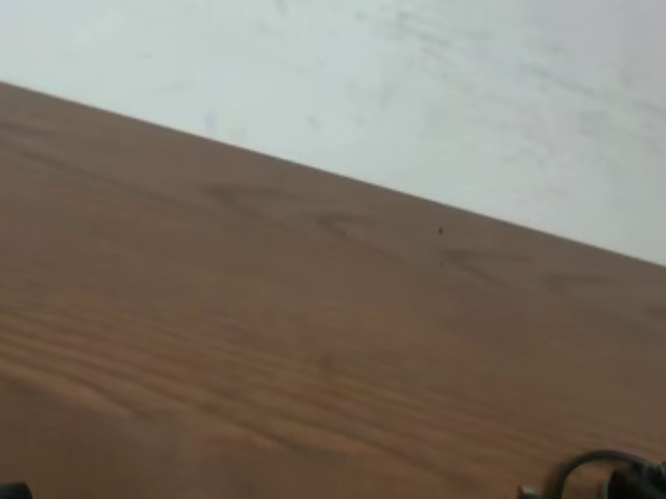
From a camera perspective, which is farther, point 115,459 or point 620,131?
point 620,131

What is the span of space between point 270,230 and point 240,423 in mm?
201

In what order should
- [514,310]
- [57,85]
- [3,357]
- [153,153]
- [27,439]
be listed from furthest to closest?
[57,85] > [153,153] > [514,310] > [3,357] > [27,439]

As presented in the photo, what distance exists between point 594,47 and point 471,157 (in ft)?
0.455

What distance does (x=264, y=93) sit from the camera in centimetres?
59.0

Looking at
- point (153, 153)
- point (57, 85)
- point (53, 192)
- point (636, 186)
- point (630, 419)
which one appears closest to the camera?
point (630, 419)

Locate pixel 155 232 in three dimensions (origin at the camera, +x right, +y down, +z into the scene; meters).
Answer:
(-0.121, -0.011, 0.445)

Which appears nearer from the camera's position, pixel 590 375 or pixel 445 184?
pixel 590 375

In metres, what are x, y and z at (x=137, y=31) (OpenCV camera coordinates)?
(-0.168, -0.187, 0.564)

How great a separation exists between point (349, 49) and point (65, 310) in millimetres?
342

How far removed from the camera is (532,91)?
59.3 centimetres

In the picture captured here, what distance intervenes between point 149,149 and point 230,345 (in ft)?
0.814

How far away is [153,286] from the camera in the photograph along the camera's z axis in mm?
394

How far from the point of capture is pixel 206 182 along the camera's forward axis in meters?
0.532

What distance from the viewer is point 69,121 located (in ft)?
1.809

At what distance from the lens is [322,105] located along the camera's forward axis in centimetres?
59.6

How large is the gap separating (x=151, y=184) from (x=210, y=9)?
166 millimetres

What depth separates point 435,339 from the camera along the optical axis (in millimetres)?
437

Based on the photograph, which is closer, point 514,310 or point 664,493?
point 664,493

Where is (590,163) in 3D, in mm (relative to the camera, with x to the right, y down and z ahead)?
(243, -80, 625)

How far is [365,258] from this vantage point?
501mm

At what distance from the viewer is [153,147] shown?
1.831ft

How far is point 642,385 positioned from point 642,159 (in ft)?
0.829
